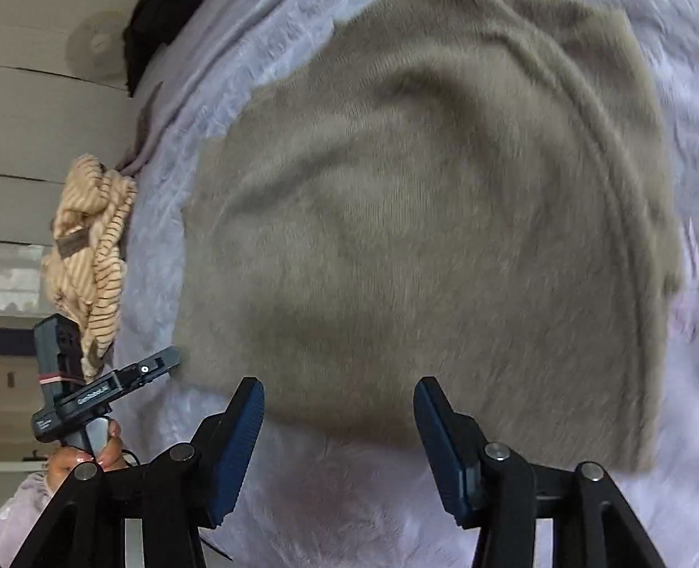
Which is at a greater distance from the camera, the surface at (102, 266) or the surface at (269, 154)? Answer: The surface at (102, 266).
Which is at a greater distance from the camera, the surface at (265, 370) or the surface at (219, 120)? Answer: The surface at (219, 120).
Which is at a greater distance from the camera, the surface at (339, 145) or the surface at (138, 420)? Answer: The surface at (138, 420).
